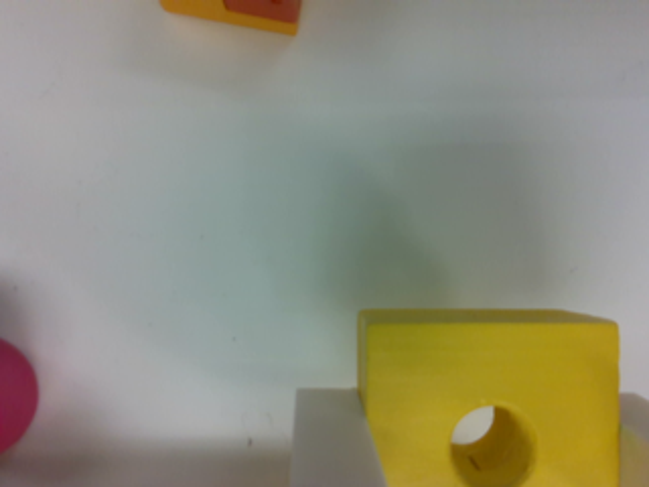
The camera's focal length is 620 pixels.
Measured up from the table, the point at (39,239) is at 0.0 cm.
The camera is 18.8 cm above the table.
